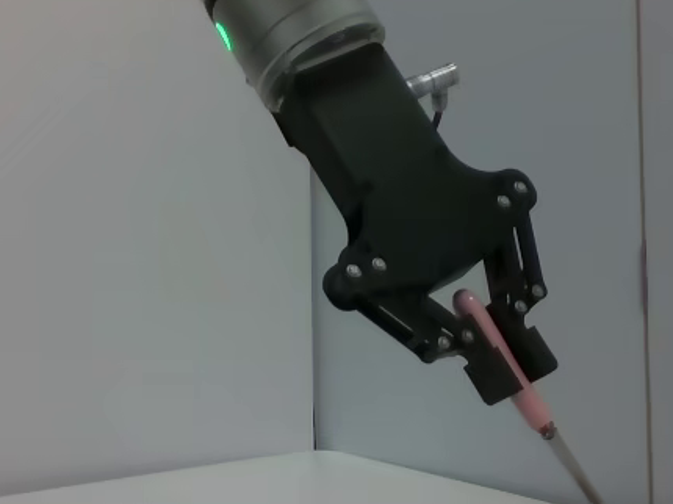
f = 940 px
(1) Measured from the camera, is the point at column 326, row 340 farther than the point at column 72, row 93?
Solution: yes
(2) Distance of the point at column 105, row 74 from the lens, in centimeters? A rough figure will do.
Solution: 88 cm
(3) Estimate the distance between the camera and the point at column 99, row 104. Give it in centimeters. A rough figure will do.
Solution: 88 cm
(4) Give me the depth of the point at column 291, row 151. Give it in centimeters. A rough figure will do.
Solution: 100 cm
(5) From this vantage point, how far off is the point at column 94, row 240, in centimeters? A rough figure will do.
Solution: 87 cm
